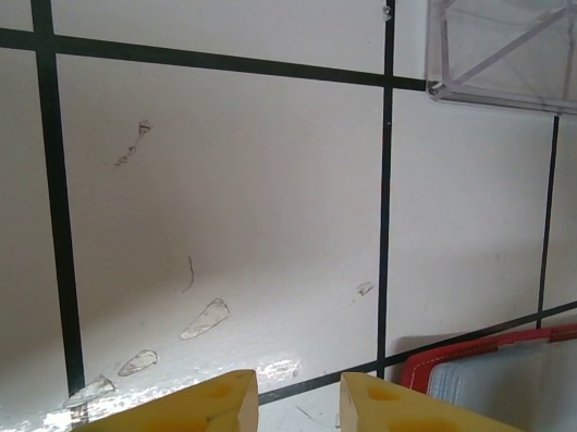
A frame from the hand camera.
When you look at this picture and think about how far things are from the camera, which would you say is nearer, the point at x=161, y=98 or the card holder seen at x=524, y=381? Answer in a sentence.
Looking at the point at x=161, y=98 and the card holder seen at x=524, y=381, the camera sits closer to the point at x=161, y=98.
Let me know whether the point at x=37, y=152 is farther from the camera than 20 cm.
Nope
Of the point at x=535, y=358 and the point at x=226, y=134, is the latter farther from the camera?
Nope
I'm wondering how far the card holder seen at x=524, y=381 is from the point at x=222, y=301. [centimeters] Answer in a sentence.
The card holder seen at x=524, y=381 lies at a distance from the point at x=222, y=301 of about 14.5 cm.
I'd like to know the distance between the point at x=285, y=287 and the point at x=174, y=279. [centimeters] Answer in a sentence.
The distance of the point at x=285, y=287 from the point at x=174, y=279 is about 3.5 cm.
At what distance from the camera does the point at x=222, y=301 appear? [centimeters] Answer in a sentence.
The distance between the camera and the point at x=222, y=301 comes out to 12.3 cm.
